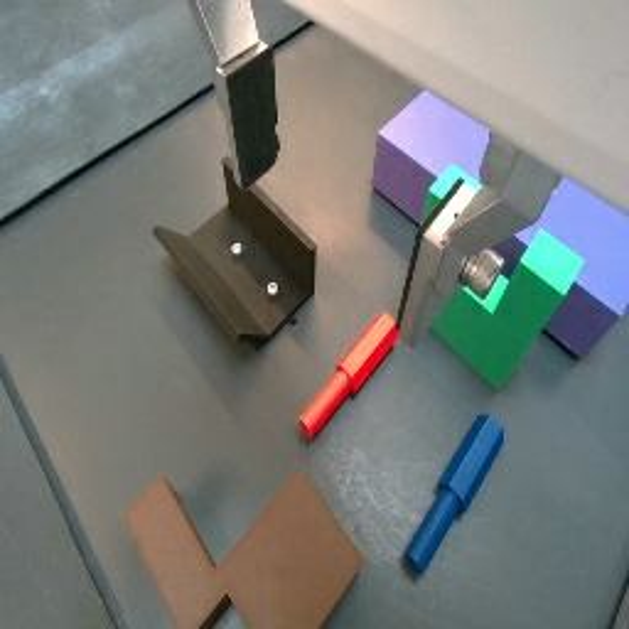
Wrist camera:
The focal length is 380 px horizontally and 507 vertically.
How far away does the blue peg near (453, 490) sit from the point where this was shot? (in cm)
About 25.9 cm
How long would a straight line from the fixture near (249, 269) to the red peg near (350, 377) be? (in cm)
About 12.6 cm
Compute the depth of the fixture near (249, 269) in camera coordinates. (in cm)
About 35.6 cm
Depth estimate for the surface at (581, 529), please. (in cm)
About 26.6 cm
distance from the surface at (401, 124) to the blue peg near (453, 490)? (in cm)
About 25.6 cm
Estimate the camera's range to the red peg near (350, 377). (in cm)
About 29.5 cm
Estimate how far the surface at (185, 428) lies from the surface at (622, 256) in the physical scene. (in cm)
About 35.9 cm
